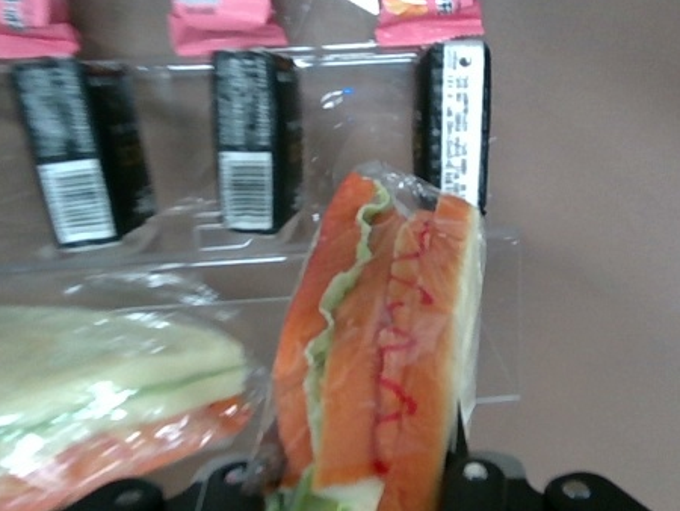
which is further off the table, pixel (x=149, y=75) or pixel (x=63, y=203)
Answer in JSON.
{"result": "pixel (x=63, y=203)"}
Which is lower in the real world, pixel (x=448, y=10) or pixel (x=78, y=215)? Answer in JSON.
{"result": "pixel (x=448, y=10)"}
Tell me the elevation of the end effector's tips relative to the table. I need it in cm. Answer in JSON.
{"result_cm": 23.8}
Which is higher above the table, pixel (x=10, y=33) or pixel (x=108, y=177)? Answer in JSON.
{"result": "pixel (x=108, y=177)"}
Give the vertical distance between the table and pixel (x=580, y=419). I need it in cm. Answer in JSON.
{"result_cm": 0.0}
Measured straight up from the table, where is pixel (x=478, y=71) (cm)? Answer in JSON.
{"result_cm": 14.2}
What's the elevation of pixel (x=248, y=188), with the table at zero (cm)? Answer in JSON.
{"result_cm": 14.1}
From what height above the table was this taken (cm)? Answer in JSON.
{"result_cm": 37.9}
